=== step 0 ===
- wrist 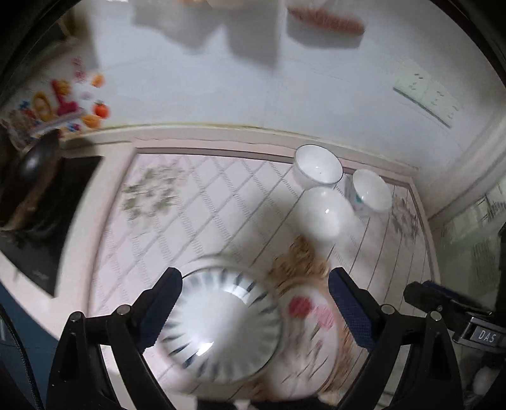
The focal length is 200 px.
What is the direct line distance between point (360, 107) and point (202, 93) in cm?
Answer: 35.7 cm.
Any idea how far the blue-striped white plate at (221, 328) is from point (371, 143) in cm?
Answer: 55.8 cm.
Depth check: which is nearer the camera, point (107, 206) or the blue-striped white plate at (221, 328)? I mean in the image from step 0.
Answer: The blue-striped white plate at (221, 328).
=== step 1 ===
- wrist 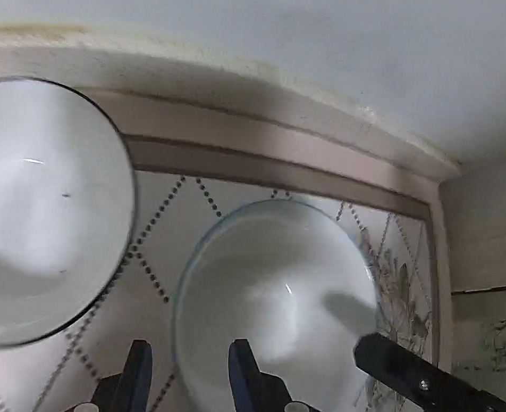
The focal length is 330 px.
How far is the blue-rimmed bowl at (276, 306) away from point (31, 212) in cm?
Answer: 15.6 cm.
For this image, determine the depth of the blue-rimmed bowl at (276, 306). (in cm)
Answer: 19.9 cm.
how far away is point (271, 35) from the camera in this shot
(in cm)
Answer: 18.5 cm.
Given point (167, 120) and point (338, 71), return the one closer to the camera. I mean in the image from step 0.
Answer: Point (338, 71).
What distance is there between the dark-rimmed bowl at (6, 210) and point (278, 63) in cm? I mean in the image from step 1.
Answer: 19.1 cm.
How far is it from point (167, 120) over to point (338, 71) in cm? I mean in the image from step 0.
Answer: 41.2 cm.
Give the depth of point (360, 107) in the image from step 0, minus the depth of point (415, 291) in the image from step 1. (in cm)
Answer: 5.7 cm.
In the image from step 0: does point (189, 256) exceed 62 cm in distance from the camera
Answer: Nope.
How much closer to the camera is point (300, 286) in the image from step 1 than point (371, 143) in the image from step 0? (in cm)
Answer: 23.6 cm.
